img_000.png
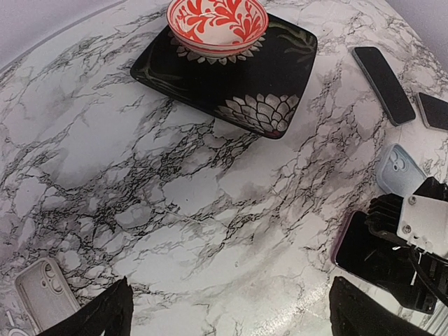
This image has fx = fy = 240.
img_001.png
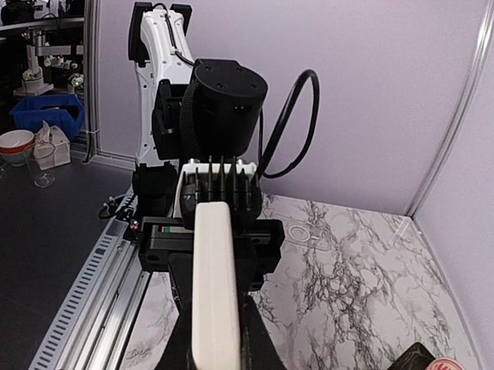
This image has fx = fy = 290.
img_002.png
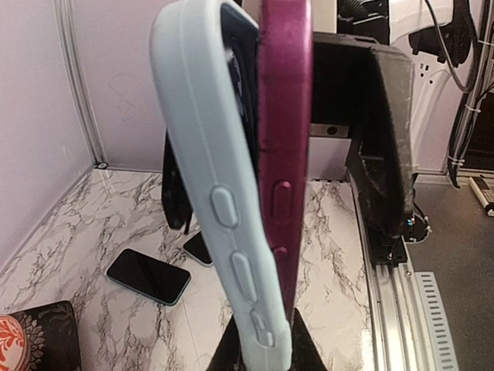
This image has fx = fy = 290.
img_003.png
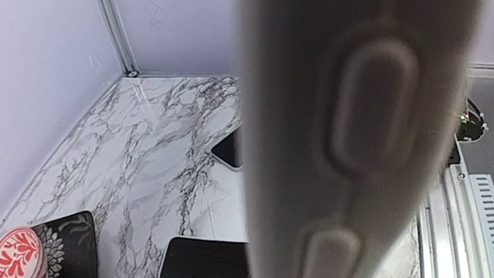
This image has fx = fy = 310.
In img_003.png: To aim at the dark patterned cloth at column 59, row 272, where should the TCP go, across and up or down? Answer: Translate 13.4 inches to the left and 10.7 inches down.
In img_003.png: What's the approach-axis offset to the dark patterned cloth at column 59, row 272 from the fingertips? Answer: 4.3 inches from the fingertips.
